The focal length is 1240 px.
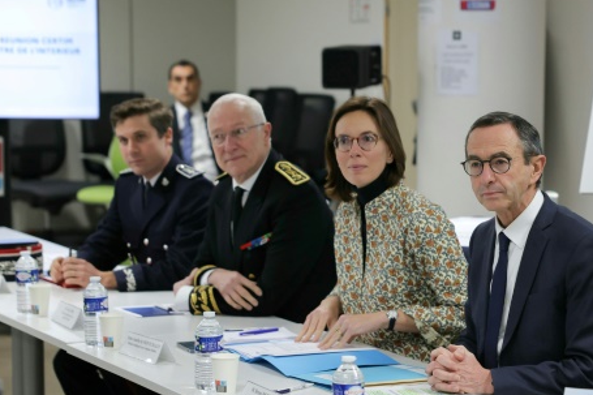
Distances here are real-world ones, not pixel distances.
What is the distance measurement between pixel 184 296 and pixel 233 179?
1.40 feet

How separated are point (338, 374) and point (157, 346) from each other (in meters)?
0.91

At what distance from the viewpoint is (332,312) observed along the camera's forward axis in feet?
11.9

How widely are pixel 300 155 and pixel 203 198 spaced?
4.55 meters

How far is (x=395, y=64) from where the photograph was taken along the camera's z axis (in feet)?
29.4

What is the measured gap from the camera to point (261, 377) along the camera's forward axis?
3094mm

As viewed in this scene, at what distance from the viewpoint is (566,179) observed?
707cm

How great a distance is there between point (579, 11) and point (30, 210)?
210 inches

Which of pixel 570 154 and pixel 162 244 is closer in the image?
pixel 162 244

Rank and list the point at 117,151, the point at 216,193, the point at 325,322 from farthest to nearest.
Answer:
the point at 117,151 > the point at 216,193 > the point at 325,322

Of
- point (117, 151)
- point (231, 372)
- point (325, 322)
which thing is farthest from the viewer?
point (117, 151)

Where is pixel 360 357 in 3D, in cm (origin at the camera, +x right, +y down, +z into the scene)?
(17, 42, 321)

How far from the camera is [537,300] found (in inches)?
116

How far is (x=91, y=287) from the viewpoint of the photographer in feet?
12.1

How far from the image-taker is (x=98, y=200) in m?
9.44

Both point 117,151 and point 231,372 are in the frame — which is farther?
point 117,151

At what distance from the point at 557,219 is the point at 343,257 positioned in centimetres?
89

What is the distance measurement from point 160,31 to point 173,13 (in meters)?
0.20

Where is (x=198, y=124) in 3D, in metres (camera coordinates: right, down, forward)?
(-0.70, -0.52, 8.98)

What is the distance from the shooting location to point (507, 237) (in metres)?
3.01

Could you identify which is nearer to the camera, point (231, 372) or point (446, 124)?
point (231, 372)

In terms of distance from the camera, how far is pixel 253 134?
4111 millimetres

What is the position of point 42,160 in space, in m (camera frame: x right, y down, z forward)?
(-2.06, -0.29, 10.27)
